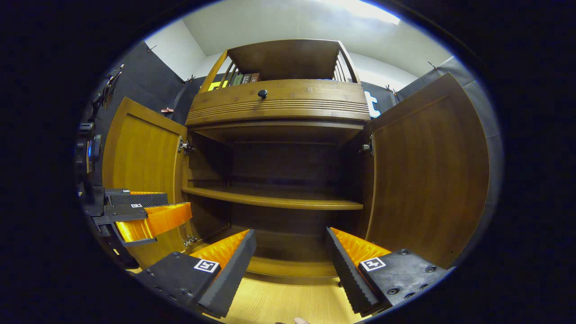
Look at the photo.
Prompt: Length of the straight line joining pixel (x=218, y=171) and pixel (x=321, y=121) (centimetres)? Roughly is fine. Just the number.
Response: 48

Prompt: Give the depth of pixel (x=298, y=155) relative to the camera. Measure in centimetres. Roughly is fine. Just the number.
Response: 66

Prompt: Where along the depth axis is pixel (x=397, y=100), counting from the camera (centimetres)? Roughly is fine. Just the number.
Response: 94

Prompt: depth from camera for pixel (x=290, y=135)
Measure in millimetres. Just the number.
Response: 475

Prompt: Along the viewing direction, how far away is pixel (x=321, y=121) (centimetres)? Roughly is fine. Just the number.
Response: 35

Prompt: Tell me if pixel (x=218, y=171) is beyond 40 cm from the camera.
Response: yep

